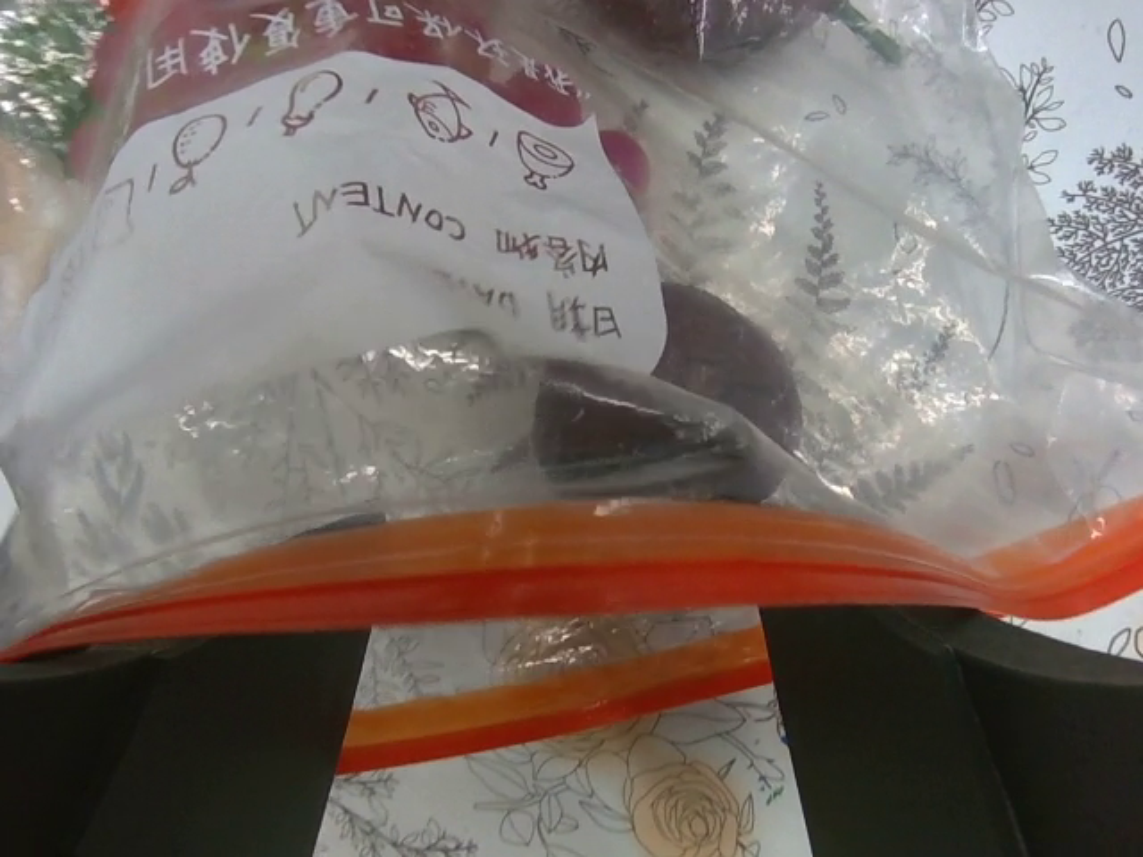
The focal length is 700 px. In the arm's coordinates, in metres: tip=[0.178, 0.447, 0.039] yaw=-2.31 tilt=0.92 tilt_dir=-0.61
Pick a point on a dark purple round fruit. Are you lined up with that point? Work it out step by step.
Dark purple round fruit: pixel (684, 450)
Spot straight below the gripper: (581, 518)
Error right in the image ≈ 0.025 m
Error up in the image ≈ 0.016 m
Image right, in the arm's axes = (cos(yaw), sin(yaw)) = (cos(-2.31), sin(-2.31)) = (-0.674, -0.739)
Image up, in the arm's axes = (-sin(yaw), cos(yaw)) = (0.739, -0.674)
Move = error right × image right + error up × image up = 0.025 × (-0.674, -0.739) + 0.016 × (0.739, -0.674) = (-0.005, -0.029) m
Target = tip + move = (0.178, 0.447) + (-0.005, -0.029) = (0.173, 0.418) m
Length of the move = √((-0.005)² + (-0.029)²) = 0.029 m
Lined up (within 0.02 m)? 0.029 ≥ 0.02, so no
